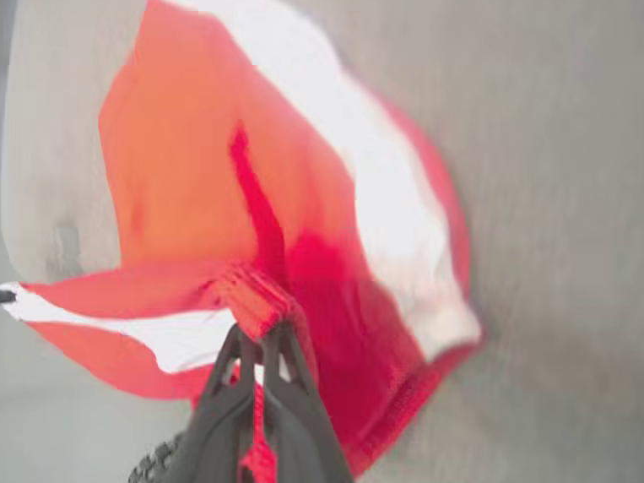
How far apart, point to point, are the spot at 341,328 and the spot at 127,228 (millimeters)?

Roughly 182 mm

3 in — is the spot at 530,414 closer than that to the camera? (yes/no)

No

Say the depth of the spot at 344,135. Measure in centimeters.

Roughly 19.2 cm

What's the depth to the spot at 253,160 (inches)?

Roughly 8.6 in

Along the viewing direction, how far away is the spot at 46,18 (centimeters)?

Roughly 50.0 cm

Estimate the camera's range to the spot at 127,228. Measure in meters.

Roughly 0.280 m

